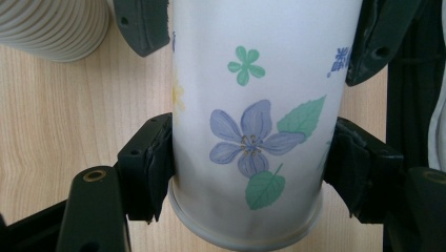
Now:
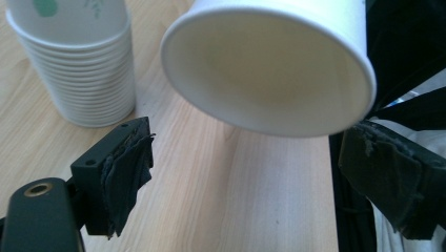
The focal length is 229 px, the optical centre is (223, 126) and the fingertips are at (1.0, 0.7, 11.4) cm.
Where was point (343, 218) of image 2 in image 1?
[399, 71]
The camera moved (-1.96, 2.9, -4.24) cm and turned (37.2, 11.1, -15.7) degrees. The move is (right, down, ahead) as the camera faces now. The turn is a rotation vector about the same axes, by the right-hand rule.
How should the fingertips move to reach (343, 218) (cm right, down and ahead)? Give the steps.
Same point in image 1: (399, 71)
Lens distortion: small
Without the rotation = (399, 71) rotated by (-37.2, -11.1, 15.7) degrees = (340, 269)
Disparity in y = 269 - 218 = 51 px
Pixels from centre = 269 - 126 = 143 px
Depth = (focal length * move down - pixels from centre * move ahead) / disparity = (229 * 2.9 - 143 * (-4.24)) / 51 = (664.1 - (-606.32)) / 51 = 1270.42 / 51 = 24.9 cm
Right of the camera ~ 13.2 cm
Down from the camera ~ 10.2 cm
From the fingertips = (right, down, depth) - fingertips = (13.2, 10.2, 24.9) - (1.0, 0.7, 11.4) = (12.2, 9.5, 13.5) cm
Is that point where the fingertips would close? no
